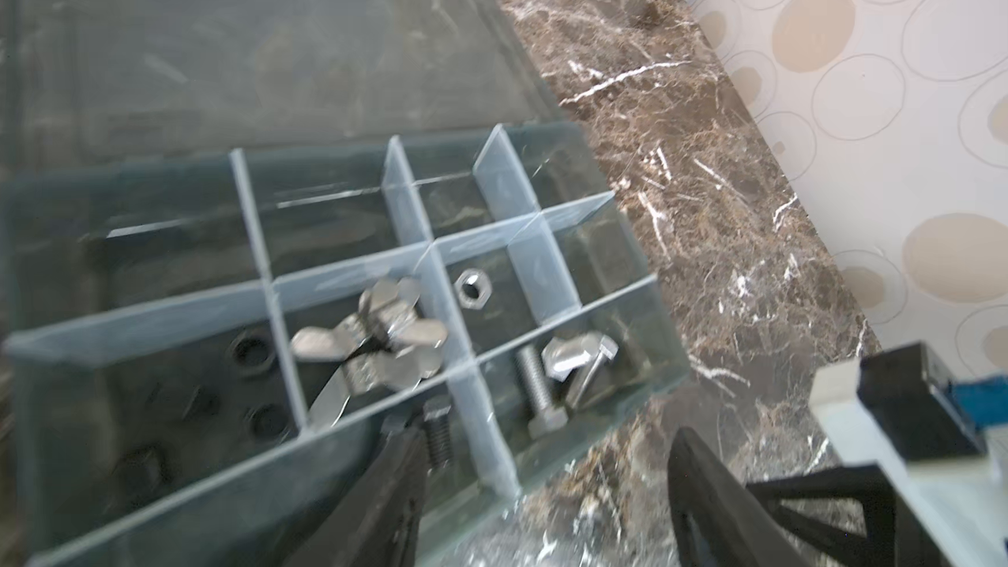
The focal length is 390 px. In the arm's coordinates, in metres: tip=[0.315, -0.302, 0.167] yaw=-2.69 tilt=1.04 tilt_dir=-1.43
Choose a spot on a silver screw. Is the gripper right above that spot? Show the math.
Silver screw: pixel (548, 421)
Going straight down, the gripper lands at: (412, 461)
Error right in the picture ~ 0.071 m
Error up in the picture ~ 0.018 m
Picture right, in the arm's axes = (cos(yaw), sin(yaw)) = (cos(-2.69), sin(-2.69)) = (-0.900, -0.436)
Picture up, in the arm's axes = (-sin(yaw), cos(yaw)) = (0.436, -0.900)
Move = error right * picture right + error up * picture up = 0.071 * (-0.900, -0.436) + 0.018 * (0.436, -0.900) = (-0.056, -0.047) m
Target = tip + move = (0.315, -0.302) + (-0.056, -0.047) = (0.259, -0.349) m
Distance to move = sqrt((-0.056)**2 + (-0.047)**2) = 0.073 m
Lined up (within 0.02 m)? 0.073 >= 0.02, so no
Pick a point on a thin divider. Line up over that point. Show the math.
Thin divider: pixel (287, 365)
Going straight down, the gripper lands at: (412, 461)
Error right in the picture ~ -0.066 m
Error up in the picture ~ 0.032 m
Picture right, in the arm's axes = (cos(yaw), sin(yaw)) = (cos(-2.69), sin(-2.69)) = (-0.900, -0.436)
Picture up, in the arm's axes = (-sin(yaw), cos(yaw)) = (0.436, -0.900)
Move = error right * picture right + error up * picture up = -0.066 * (-0.900, -0.436) + 0.032 * (0.436, -0.900) = (0.073, 0.000) m
Target = tip + move = (0.315, -0.302) + (0.073, 0.000) = (0.388, -0.302) m
Distance to move = sqrt(0.073**2 + 0.000**2) = 0.073 m
Already lined up (within 0.02 m)? 0.073 >= 0.02, so no
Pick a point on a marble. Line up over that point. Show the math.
Marble: pixel (767, 315)
Going straight down, the gripper lands at: (412, 461)
Error right in the picture ~ 0.344 m
Error up in the picture ~ 0.121 m
Picture right, in the arm's axes = (cos(yaw), sin(yaw)) = (cos(-2.69), sin(-2.69)) = (-0.900, -0.436)
Picture up, in the arm's axes = (-sin(yaw), cos(yaw)) = (0.436, -0.900)
Move = error right * picture right + error up * picture up = 0.344 * (-0.900, -0.436) + 0.121 * (0.436, -0.900) = (-0.257, -0.259) m
Target = tip + move = (0.315, -0.302) + (-0.257, -0.259) = (0.058, -0.561) m
Distance to move = sqrt((-0.257)**2 + (-0.259)**2) = 0.365 m
Already lined up (within 0.02 m)? 0.365 >= 0.02, so no
